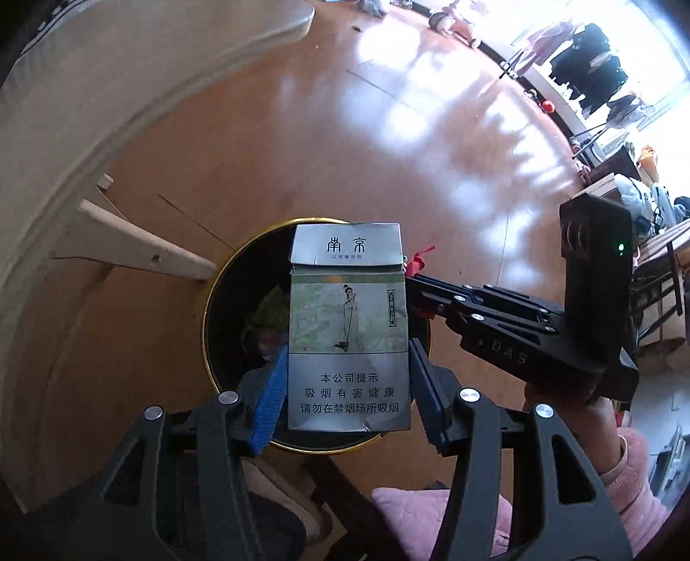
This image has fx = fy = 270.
Please report the distance between the lens and the point at (544, 222). Give it in mm.
1006 mm or so.
Tell me the distance from the viewpoint to the point at (305, 116). Give it in mm.
683 mm, roughly.
Guess how far the point at (162, 277) is from the lens. Give it in mm.
The point at (162, 277) sits about 466 mm away.
What's the range from the camera to the point at (261, 124), in mm?
It's about 628 mm away.
When you look at this photo, can you tell me which of the two, the point at (133, 215) or the point at (406, 87), is positioned farther away from the camera that took it?
The point at (406, 87) sits farther back.
Is the point at (243, 453) nearer than 30 mm to the camera or not? Return a boolean.
False
Quick check: how far is the point at (544, 222) from the point at (243, 453), in mm?
They're about 1407 mm apart.
Can you measure the point at (261, 124) to the point at (162, 277), in mm?
Around 487 mm, point to point.
